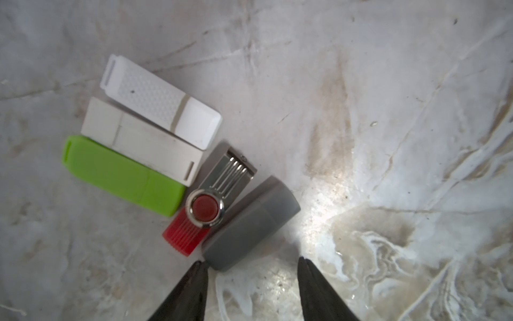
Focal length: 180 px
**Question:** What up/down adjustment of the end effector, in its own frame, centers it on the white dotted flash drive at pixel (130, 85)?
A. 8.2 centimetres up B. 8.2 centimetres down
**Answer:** A. 8.2 centimetres up

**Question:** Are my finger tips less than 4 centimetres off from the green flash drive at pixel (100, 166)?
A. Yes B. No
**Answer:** B. No

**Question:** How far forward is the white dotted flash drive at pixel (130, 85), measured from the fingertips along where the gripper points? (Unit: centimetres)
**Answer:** 1.7 centimetres

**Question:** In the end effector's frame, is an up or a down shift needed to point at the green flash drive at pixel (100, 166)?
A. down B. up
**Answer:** B. up

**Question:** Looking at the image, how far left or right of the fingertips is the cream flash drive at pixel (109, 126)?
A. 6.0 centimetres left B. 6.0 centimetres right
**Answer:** A. 6.0 centimetres left

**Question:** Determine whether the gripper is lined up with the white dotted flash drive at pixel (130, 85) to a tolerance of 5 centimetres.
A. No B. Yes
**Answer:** A. No

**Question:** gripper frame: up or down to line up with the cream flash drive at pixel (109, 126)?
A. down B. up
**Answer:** B. up

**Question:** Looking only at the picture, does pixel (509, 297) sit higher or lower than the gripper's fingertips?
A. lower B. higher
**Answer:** A. lower

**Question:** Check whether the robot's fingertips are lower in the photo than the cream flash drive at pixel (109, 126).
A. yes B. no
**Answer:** A. yes

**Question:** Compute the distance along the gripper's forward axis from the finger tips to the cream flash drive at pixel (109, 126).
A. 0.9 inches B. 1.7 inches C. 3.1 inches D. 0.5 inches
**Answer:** D. 0.5 inches

